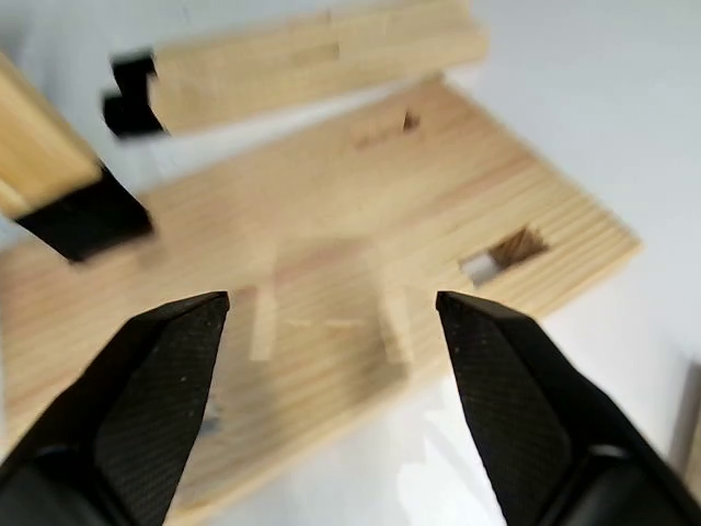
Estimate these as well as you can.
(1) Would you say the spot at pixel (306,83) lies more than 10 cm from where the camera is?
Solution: yes
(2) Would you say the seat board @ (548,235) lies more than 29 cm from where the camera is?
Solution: no
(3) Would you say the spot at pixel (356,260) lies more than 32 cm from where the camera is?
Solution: no
